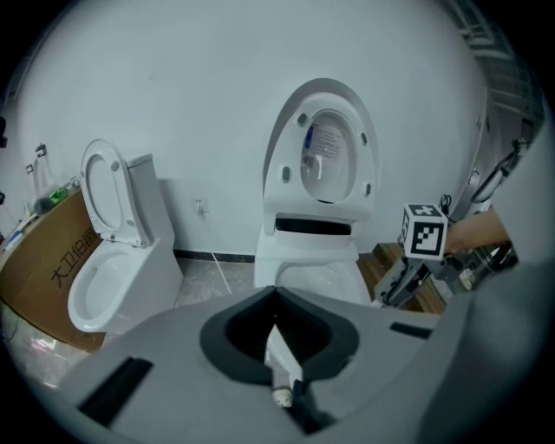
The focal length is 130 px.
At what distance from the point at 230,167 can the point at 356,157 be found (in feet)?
1.598

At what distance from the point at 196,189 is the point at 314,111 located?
57.1cm

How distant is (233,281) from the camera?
759 mm

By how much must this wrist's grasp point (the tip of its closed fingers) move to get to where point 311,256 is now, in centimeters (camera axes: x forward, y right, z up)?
(33.8, 11.7, -6.9)

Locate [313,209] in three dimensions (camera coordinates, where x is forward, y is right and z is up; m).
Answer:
(0.403, 0.117, 0.040)

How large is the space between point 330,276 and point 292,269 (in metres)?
0.169

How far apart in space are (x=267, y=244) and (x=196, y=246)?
1.901 ft

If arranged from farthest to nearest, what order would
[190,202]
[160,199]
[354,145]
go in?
[190,202]
[160,199]
[354,145]

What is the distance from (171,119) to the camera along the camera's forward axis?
35.4cm

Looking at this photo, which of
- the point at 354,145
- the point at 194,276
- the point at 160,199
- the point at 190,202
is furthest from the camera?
the point at 194,276

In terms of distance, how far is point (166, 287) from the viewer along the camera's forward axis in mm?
498

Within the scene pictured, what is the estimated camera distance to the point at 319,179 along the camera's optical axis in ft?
1.481

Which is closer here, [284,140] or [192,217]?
[284,140]

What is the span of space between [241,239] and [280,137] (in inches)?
22.93

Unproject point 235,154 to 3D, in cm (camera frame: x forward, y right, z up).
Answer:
(48.3, -16.6, 27.3)

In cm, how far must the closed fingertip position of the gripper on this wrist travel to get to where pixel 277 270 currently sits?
32.2

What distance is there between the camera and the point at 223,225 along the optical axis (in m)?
0.681

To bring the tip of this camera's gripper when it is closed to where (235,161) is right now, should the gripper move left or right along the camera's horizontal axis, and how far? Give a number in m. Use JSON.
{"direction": "left", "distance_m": 0.178}

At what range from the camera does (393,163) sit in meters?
0.539

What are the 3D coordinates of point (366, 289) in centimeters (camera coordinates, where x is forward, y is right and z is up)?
(38.1, 31.9, -23.9)

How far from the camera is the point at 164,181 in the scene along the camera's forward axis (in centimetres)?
50.0

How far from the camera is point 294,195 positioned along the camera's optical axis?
37.4 centimetres

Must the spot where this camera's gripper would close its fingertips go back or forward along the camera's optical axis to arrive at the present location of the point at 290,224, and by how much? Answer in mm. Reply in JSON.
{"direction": "forward", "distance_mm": 330}

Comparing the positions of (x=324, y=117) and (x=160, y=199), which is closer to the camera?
(x=324, y=117)

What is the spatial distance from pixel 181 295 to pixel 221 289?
0.813 ft

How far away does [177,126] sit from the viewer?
0.377 m

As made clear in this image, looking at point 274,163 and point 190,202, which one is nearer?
point 274,163
